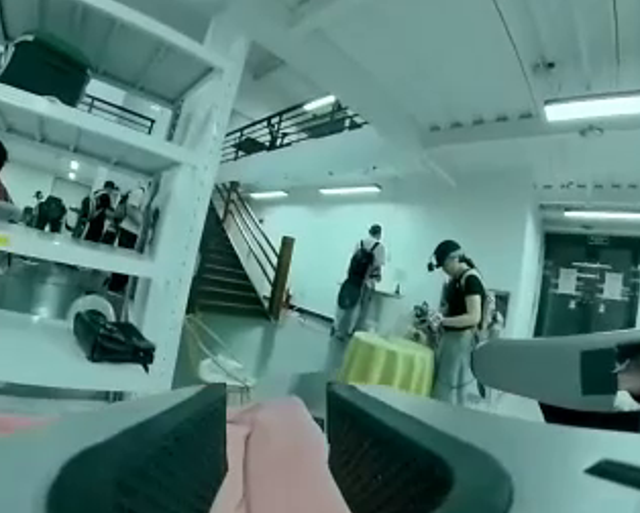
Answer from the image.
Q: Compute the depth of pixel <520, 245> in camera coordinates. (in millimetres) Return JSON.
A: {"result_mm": 3545}
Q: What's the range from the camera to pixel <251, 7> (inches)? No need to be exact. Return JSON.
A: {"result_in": 62}
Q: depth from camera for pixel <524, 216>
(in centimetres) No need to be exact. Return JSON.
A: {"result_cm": 354}
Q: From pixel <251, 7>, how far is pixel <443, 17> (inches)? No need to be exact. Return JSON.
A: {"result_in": 49}
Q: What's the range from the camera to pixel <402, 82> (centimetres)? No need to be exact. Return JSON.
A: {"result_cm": 245}
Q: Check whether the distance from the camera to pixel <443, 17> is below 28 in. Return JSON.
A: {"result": false}
